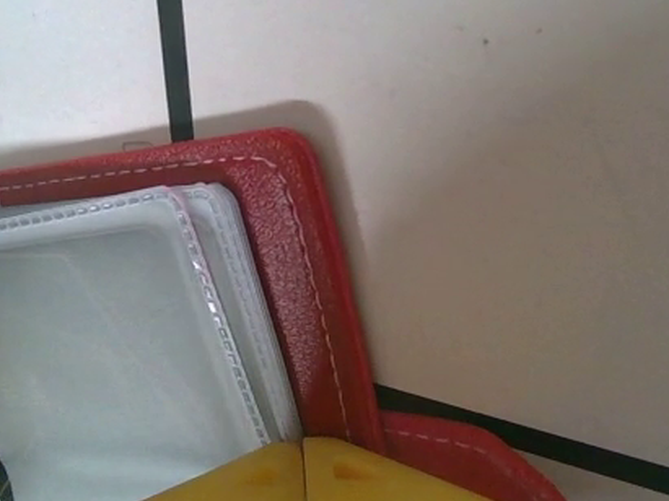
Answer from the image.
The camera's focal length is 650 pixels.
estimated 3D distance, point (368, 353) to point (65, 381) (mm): 52
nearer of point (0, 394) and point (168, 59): point (168, 59)
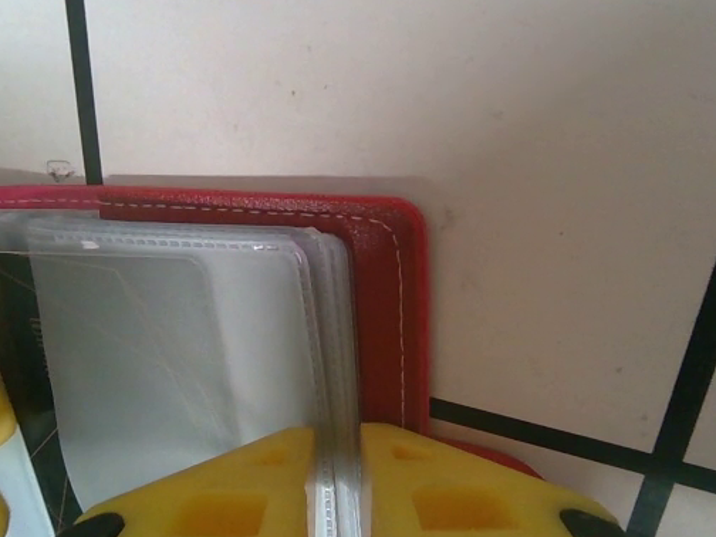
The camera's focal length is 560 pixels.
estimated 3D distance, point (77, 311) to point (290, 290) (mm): 44
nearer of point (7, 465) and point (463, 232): point (463, 232)
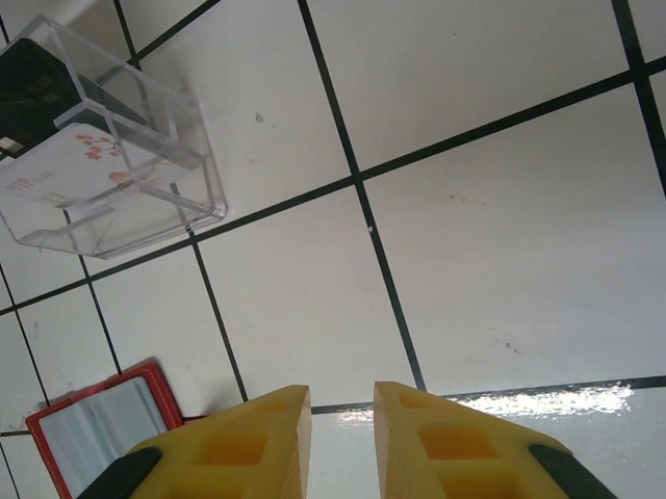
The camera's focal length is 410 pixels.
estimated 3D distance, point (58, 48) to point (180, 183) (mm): 77
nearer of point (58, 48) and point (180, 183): point (58, 48)
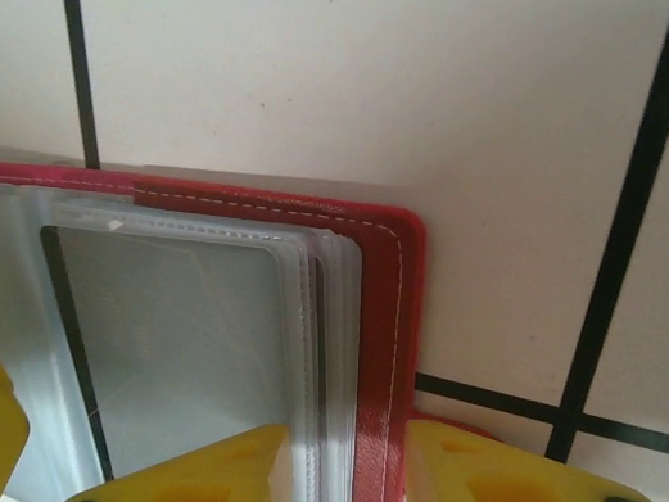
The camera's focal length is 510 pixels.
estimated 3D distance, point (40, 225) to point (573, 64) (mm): 107
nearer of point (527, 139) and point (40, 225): point (527, 139)
